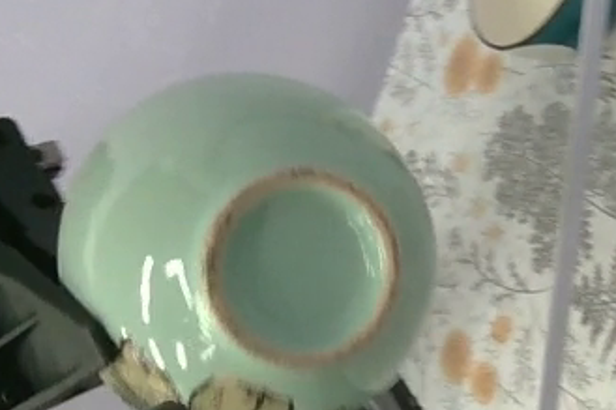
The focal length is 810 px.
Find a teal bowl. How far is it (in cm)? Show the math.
Location: (248, 249)
Edges: (103, 321), (415, 183)
Span in the image = √((415 - 103)² + (321 - 183)²) = 341 px
Actual span ≈ 9.2 cm
Depth = focal length · actual span / span in the image = 810 · 9.2 / 341 = 21.9 cm
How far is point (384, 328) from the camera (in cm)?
21.8
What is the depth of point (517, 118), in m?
0.544
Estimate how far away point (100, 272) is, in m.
0.216
